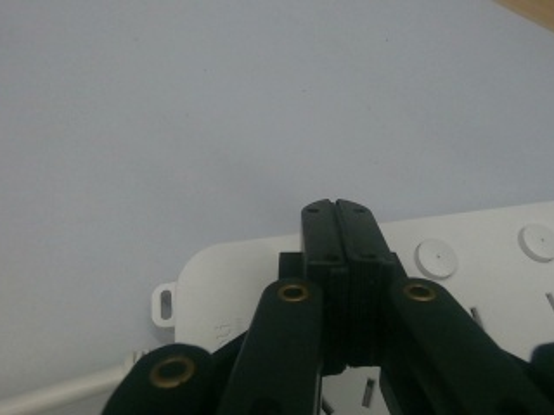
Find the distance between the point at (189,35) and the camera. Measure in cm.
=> Around 23.0 centimetres.
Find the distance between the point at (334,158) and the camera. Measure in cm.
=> Around 18.9 centimetres.
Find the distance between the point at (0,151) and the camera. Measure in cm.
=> Around 17.8 centimetres.
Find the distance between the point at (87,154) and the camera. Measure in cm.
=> Around 18.0 centimetres.
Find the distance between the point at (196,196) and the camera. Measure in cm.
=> Around 17.3 centimetres.
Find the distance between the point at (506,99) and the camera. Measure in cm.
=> Around 21.9 centimetres.
